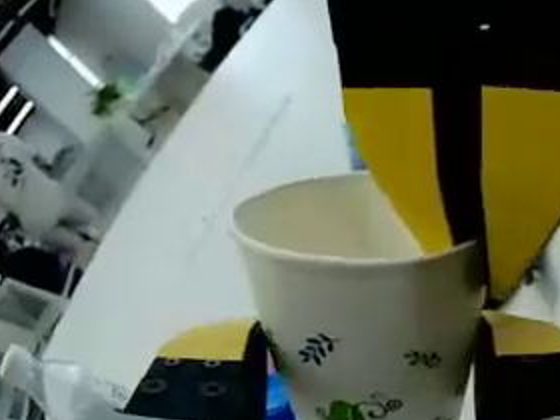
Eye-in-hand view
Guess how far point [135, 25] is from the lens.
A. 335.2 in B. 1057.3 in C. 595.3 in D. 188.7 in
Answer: D
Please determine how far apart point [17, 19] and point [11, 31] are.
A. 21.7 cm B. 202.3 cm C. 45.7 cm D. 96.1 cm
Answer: A
